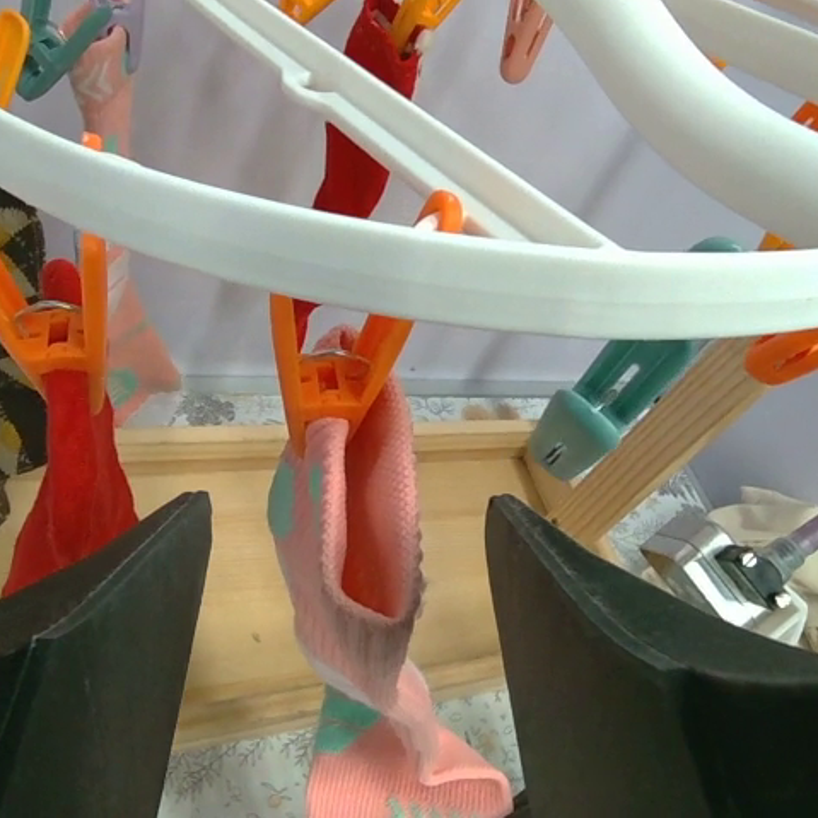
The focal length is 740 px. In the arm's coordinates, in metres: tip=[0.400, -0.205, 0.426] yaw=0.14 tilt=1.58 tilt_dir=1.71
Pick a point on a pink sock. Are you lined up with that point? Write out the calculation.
Pink sock: at (395, 767)
Where the gripper would land if it went straight down: below the image
Offset right in the image ~ 0.079 m
Offset up in the image ~ 0.002 m
Image right, in the arm's axes = (cos(yaw), sin(yaw)) = (cos(0.14), sin(0.14)) = (0.990, 0.140)
Image up, in the arm's axes = (-sin(yaw), cos(yaw)) = (-0.140, 0.990)
Move = offset right * image right + offset up * image up = 0.079 * (0.990, 0.140) + 0.002 * (-0.140, 0.990) = (0.078, 0.013) m
Goal = tip + move = (0.400, -0.205) + (0.078, 0.013) = (0.478, -0.192) m
Distance to move = sqrt(0.078**2 + 0.013**2) = 0.079 m
Lined up (within 0.02 m)? 0.079 >= 0.02, so no
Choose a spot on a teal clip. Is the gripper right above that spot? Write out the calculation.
Teal clip: at (52, 57)
Where the gripper would land if it went straight down: below the image
Offset right in the image ~ -0.116 m
Offset up in the image ~ 0.224 m
Image right, in the arm's axes = (cos(yaw), sin(yaw)) = (cos(0.14), sin(0.14)) = (0.990, 0.140)
Image up, in the arm's axes = (-sin(yaw), cos(yaw)) = (-0.140, 0.990)
Move = offset right * image right + offset up * image up = -0.116 * (0.990, 0.140) + 0.224 * (-0.140, 0.990) = (-0.146, 0.206) m
Goal = tip + move = (0.400, -0.205) + (-0.146, 0.206) = (0.254, 0.001) m
Distance to move = sqrt((-0.146)**2 + 0.206**2) = 0.252 m
Lined up (within 0.02 m)? 0.252 >= 0.02, so no
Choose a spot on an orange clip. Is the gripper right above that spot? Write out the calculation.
Orange clip: at (333, 381)
Where the gripper would land if it went straight down: below the image
Offset right in the image ~ -0.003 m
Offset up in the image ~ 0.036 m
Image right, in the arm's axes = (cos(yaw), sin(yaw)) = (cos(0.14), sin(0.14)) = (0.990, 0.140)
Image up, in the arm's axes = (-sin(yaw), cos(yaw)) = (-0.140, 0.990)
Move = offset right * image right + offset up * image up = -0.003 * (0.990, 0.140) + 0.036 * (-0.140, 0.990) = (-0.008, 0.035) m
Goal = tip + move = (0.400, -0.205) + (-0.008, 0.035) = (0.392, -0.170) m
Distance to move = sqrt((-0.008)**2 + 0.035**2) = 0.036 m
Lined up (within 0.02 m)? 0.036 >= 0.02, so no
